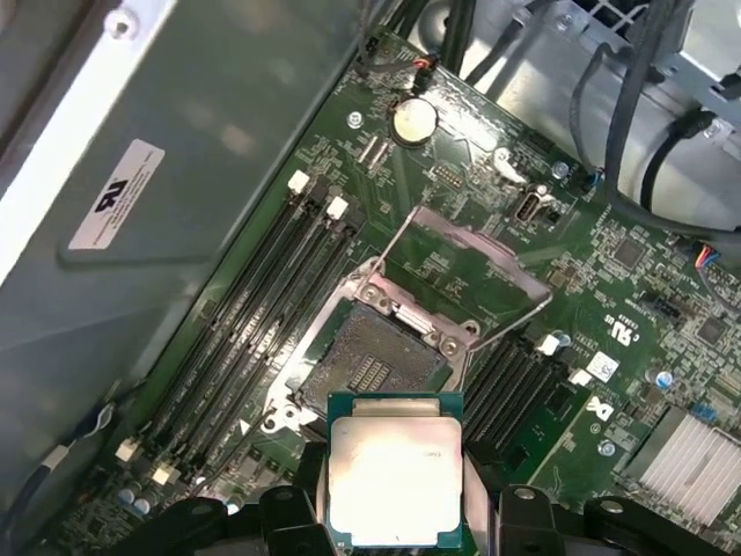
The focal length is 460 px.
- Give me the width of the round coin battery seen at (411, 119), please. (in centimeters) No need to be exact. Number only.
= 2
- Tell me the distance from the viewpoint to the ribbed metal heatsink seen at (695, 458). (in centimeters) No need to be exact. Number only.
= 22
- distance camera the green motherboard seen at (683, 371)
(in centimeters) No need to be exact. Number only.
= 23
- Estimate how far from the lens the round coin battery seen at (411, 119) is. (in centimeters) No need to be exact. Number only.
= 21
